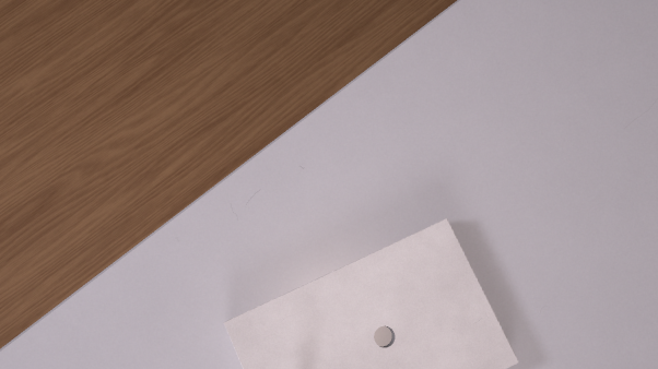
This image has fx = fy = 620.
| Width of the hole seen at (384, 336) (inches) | 0.6 |
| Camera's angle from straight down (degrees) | 12 |
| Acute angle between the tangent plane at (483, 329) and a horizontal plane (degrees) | 0 |
